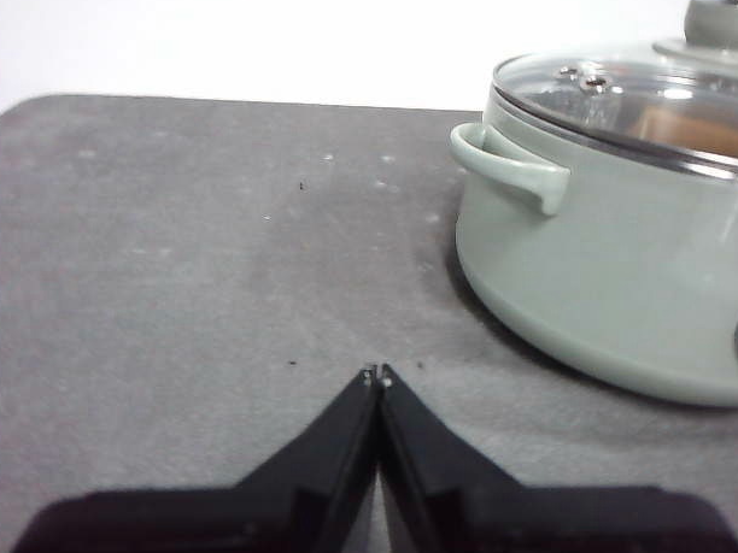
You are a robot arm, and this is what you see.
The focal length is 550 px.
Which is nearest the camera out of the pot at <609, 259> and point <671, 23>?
Should be the pot at <609, 259>.
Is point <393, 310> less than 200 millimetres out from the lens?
Nope
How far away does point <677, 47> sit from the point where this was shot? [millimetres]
About 299 millimetres from the camera.
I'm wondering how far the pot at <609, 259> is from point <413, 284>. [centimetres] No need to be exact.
It comes to 15 centimetres.
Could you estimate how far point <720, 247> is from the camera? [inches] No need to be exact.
I'd estimate 9 inches.
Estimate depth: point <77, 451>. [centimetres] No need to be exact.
Roughly 25 centimetres from the viewpoint.
